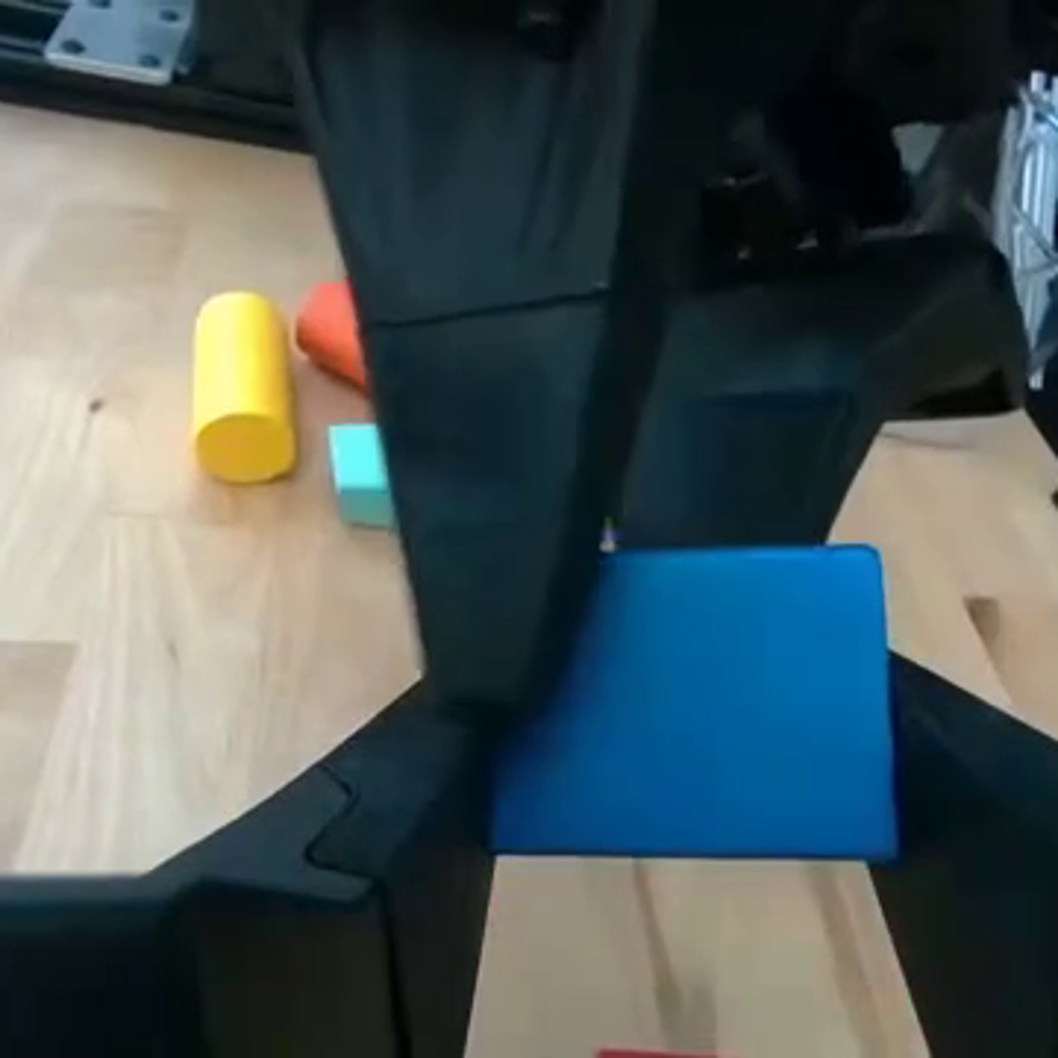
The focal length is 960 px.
(1) How far should the jaws open to grab the yellow cylinder @ (239, 377)?
Solution: 2.7 centimeters
(2) the depth at the orange block @ (324, 321)?
Solution: 32.2 centimeters
(3) Edge to edge, how wide is the blue block @ (703, 750)?
Solution: 3.2 centimeters
(4) Of the two, the blue block @ (703, 750) and the yellow cylinder @ (239, 377), which is closest to the camera?
Solution: the blue block
(5) Report the depth value at the light-blue block @ (357, 465).
Solution: 28.6 centimeters
